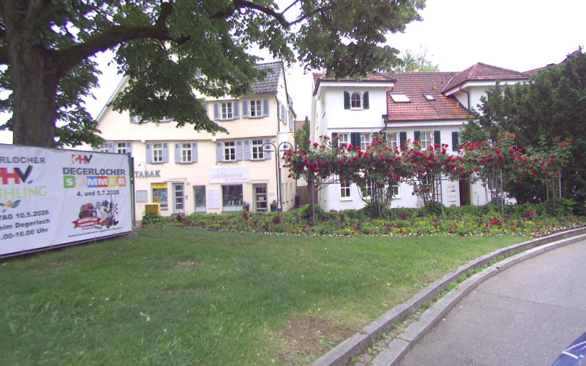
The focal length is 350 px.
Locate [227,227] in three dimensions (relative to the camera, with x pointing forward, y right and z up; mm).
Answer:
(10742, -1998, -1293)

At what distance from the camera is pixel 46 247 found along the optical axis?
6732 millimetres

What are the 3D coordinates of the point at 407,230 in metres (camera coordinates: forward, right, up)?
(9.09, 2.94, -1.18)

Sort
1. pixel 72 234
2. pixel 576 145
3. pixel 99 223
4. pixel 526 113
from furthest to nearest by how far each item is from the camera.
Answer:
pixel 526 113
pixel 576 145
pixel 99 223
pixel 72 234

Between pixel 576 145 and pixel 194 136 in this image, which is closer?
pixel 576 145

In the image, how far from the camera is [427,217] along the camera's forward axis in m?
11.1

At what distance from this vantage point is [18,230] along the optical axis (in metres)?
5.94

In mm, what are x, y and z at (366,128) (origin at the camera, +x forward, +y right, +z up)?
(21284, 4422, 3157)

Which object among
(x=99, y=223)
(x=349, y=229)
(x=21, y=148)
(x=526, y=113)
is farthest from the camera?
(x=526, y=113)

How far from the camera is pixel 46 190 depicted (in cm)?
644

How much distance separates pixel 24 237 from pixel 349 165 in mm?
9057

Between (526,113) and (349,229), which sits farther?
(526,113)

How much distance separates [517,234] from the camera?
8.68 meters

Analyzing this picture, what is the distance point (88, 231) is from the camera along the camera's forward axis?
720cm

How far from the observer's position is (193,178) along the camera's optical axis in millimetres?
22310

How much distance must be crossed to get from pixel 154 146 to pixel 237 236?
1647 cm

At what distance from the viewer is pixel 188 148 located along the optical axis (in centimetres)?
2238

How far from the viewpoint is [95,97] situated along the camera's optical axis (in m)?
11.4

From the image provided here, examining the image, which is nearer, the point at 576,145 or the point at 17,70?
the point at 17,70

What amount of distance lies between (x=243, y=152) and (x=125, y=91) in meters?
10.3

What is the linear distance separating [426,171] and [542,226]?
3560mm

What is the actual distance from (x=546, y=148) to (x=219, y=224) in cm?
1215

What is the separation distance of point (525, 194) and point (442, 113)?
8.90 m
